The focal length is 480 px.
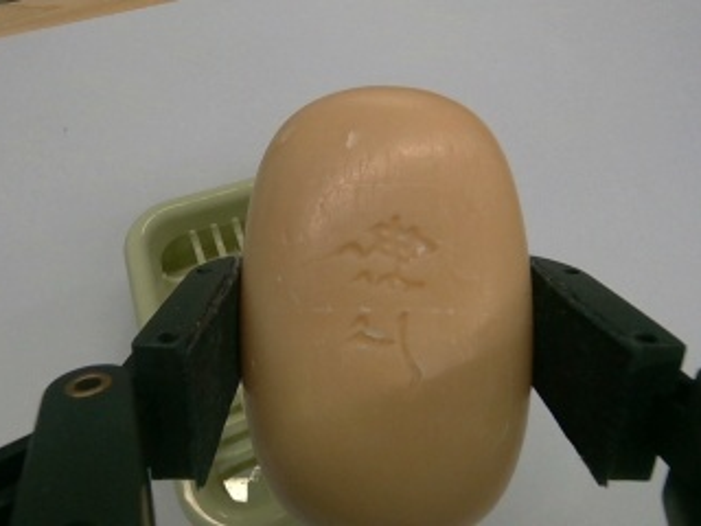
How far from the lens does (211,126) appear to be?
24.3 cm

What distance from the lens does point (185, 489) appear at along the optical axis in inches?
5.21

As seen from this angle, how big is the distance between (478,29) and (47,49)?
259 mm

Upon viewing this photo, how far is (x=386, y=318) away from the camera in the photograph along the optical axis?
77mm

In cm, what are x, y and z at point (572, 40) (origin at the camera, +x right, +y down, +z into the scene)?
(14.1, -14.1, 30.5)

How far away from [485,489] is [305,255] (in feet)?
0.159

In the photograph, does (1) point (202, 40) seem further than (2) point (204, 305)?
Yes

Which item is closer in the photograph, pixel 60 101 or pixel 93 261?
pixel 93 261

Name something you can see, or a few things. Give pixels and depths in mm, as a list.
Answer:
- pale green soap dish (178,235): 181 mm

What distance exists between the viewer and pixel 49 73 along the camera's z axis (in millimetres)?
253

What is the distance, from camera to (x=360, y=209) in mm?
80

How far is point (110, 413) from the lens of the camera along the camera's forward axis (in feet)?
0.192

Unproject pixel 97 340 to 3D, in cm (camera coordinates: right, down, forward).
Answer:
(-9.9, 3.0, 18.1)

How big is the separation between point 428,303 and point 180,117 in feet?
0.694

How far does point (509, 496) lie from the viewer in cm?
16.7

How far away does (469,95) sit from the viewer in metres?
0.271

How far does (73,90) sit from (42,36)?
5.4cm

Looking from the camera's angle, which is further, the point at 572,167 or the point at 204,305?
the point at 572,167
